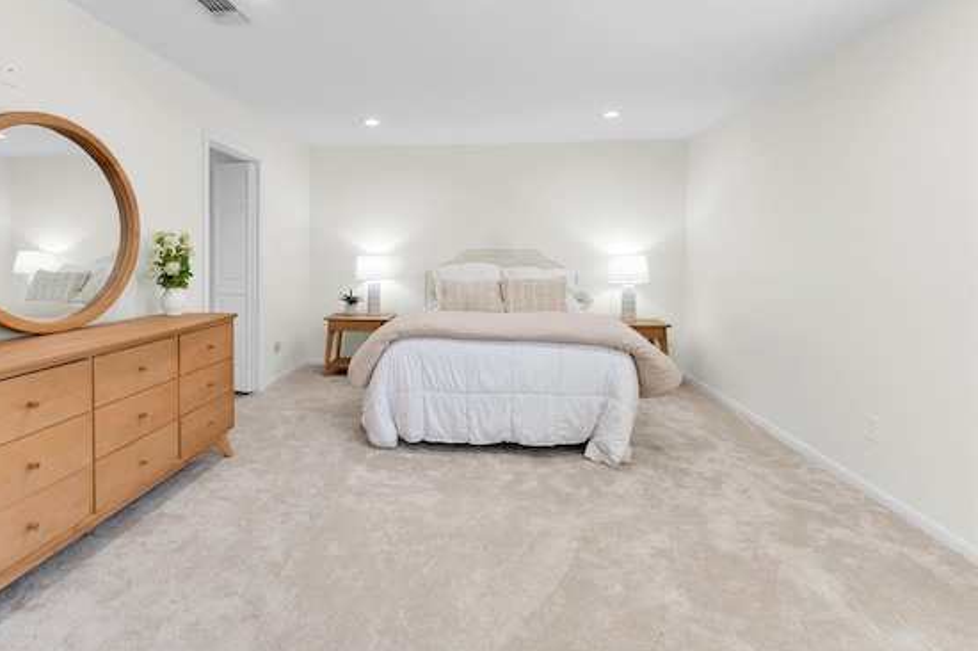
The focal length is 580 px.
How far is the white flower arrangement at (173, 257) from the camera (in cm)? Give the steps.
Endpoints: (170, 231), (170, 289)
Physical size ≈ 32.0 cm
Apparent size = 289 - 231 = 58 px
Depth = focal length · physical size / apparent size = 580 · 32.0 / 58 = 320.0 cm
